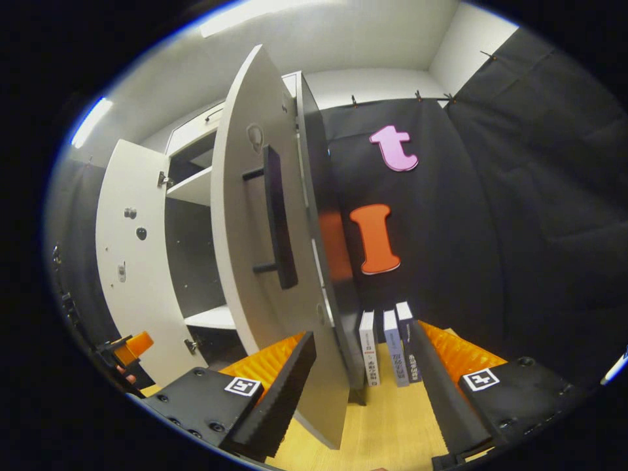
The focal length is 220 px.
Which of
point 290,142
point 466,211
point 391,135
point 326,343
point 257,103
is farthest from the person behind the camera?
point 391,135

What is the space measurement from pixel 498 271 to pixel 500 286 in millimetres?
79

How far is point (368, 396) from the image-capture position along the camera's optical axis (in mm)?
418

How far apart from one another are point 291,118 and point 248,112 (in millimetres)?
233

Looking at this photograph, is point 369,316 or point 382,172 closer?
point 369,316

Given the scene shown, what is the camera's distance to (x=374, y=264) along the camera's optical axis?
807 mm

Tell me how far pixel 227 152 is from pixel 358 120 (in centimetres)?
96.8

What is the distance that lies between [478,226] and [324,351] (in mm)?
823

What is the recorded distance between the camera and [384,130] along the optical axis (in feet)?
2.799

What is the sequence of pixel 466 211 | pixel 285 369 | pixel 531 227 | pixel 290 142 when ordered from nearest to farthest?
pixel 285 369
pixel 290 142
pixel 531 227
pixel 466 211

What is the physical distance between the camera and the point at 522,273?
50.8 cm

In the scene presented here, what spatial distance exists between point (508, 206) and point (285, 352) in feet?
3.114

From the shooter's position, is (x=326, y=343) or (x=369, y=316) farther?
(x=369, y=316)

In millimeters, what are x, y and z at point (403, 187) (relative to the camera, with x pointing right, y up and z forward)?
(370, 236, 805)

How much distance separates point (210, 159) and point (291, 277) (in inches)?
30.20

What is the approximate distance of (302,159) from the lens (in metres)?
0.416

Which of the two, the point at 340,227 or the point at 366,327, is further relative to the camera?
the point at 340,227

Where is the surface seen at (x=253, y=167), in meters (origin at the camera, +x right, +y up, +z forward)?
(-0.075, 0.091, 0.232)

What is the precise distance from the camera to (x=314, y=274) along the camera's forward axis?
1.217 ft

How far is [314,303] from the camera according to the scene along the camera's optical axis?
0.326 metres

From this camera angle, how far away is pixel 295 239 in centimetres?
32.1

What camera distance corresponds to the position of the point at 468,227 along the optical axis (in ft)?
2.294

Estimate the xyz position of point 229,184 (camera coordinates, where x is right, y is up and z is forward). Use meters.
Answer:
(-0.082, 0.054, 0.182)
